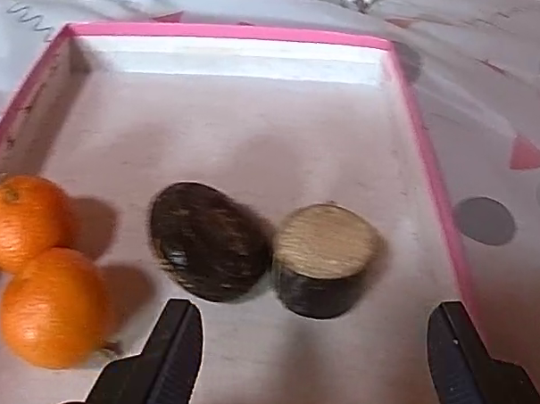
Q: If someone blew on the smaller orange at x=27, y=219 from the side facing away from the middle of the photo, which way would it drift in the image, right or left?
A: right
Q: If the smaller orange at x=27, y=219 were knocked straight sideways toward the farther of the photo's left and right edges, which edge would it head for, right or left?
A: right
